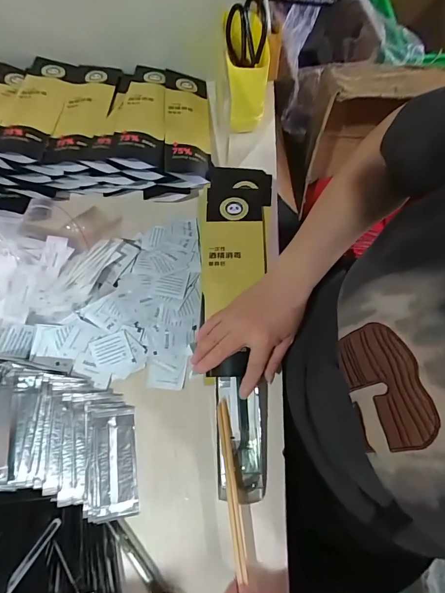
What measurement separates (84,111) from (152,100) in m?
0.122

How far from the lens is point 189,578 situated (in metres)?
0.377

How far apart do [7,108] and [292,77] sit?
2.300 feet

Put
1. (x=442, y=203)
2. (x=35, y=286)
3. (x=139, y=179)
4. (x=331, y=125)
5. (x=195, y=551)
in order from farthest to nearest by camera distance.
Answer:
(x=331, y=125)
(x=139, y=179)
(x=35, y=286)
(x=195, y=551)
(x=442, y=203)

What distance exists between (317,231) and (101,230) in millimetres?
336

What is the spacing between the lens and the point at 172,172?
0.523 meters

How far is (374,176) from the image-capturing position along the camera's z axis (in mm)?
385

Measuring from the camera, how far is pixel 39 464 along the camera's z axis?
1.269 feet

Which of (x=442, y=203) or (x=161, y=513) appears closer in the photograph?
(x=442, y=203)

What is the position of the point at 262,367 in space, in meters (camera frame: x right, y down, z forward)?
(0.046, 0.084, 0.400)

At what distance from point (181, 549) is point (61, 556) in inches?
5.22

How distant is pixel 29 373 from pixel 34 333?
0.195ft

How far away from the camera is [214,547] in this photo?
0.386m

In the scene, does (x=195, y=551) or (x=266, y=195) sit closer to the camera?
(x=195, y=551)

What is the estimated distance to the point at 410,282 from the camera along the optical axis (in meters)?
0.260

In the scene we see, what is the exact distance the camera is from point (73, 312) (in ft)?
1.535

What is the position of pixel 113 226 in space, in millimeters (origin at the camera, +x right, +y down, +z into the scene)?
(-176, -114, 549)

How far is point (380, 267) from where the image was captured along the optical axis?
29.1cm

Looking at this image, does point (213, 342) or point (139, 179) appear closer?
point (213, 342)

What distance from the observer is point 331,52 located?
4.081ft

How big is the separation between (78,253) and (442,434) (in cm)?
50.1

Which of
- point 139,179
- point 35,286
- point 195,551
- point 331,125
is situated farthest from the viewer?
point 331,125

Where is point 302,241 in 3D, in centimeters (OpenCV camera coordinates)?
(9.7, -6.7, 41.8)
